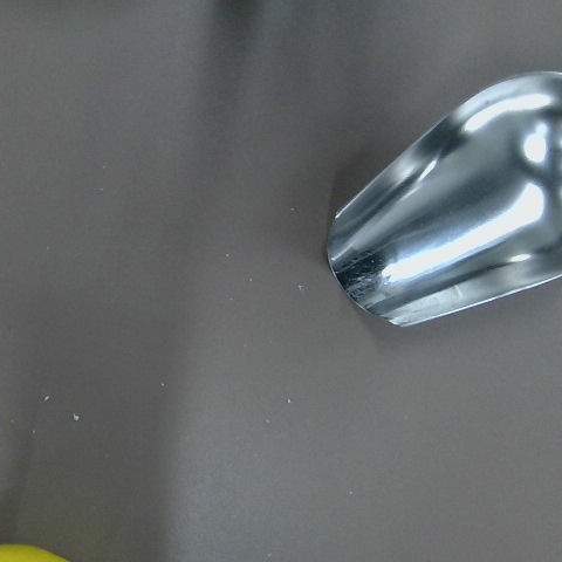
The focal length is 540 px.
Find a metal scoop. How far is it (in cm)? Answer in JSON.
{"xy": [473, 224], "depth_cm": 27.2}
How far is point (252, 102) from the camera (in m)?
0.295
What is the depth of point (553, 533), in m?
0.295
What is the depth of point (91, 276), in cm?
29.9
